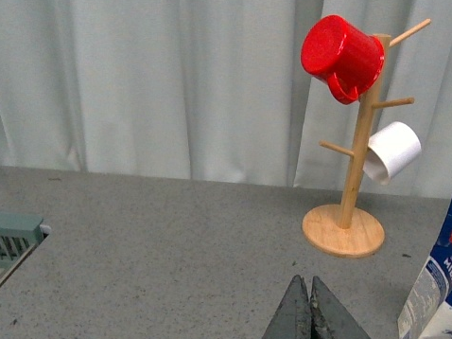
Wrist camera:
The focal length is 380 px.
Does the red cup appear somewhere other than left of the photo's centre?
yes
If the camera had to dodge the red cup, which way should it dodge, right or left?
left
